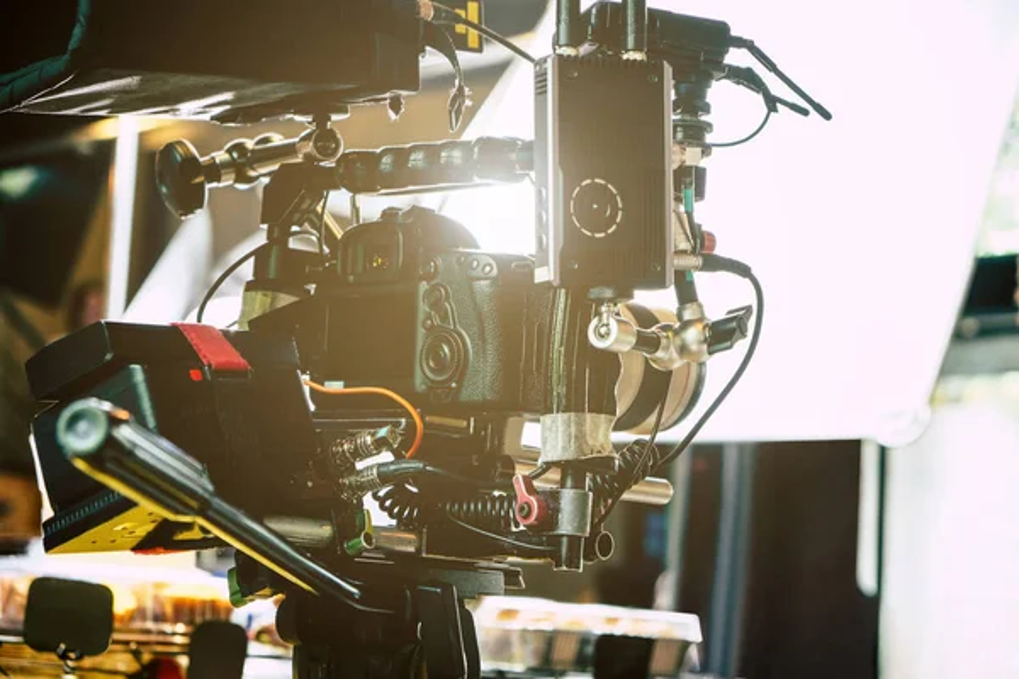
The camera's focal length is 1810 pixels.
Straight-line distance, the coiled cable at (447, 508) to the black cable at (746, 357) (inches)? 7.5in
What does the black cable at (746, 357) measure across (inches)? 0.2in
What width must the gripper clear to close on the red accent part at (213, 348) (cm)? 2.8cm
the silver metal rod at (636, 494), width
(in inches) 0.5in
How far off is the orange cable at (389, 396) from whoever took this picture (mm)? 1034mm
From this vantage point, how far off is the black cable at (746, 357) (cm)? 102.4cm
